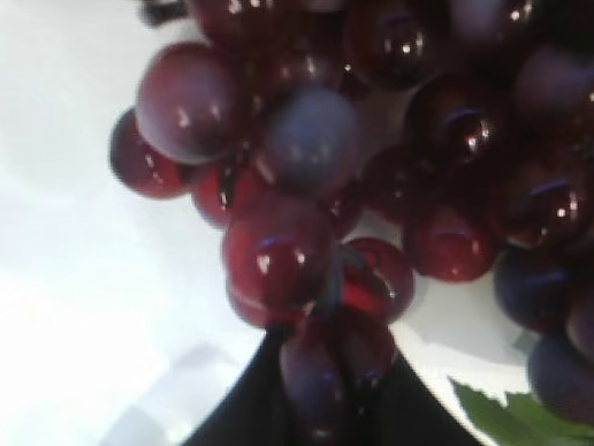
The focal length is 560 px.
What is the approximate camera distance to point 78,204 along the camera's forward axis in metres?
0.140

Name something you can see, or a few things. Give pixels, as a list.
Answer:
- dark red grape (328,188)

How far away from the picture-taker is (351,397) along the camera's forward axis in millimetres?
88

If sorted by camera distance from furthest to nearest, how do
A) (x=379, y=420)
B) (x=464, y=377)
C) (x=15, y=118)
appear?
(x=464, y=377) → (x=15, y=118) → (x=379, y=420)

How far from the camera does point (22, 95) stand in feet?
0.431

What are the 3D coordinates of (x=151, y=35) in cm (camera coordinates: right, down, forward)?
(-3.2, -4.2, 12.7)

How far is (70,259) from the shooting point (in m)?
0.144

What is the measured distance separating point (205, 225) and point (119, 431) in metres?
0.066

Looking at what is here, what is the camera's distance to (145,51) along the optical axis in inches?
5.03

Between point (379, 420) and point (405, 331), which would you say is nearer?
point (379, 420)

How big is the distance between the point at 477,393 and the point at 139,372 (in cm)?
9.1

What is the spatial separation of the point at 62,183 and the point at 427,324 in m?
0.098

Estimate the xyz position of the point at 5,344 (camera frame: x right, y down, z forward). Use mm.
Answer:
(-76, 31, 152)

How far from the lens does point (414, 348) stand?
15.1cm

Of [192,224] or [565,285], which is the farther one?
[192,224]

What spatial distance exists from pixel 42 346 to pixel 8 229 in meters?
0.032

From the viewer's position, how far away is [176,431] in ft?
0.526

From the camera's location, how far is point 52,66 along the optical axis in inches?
5.09
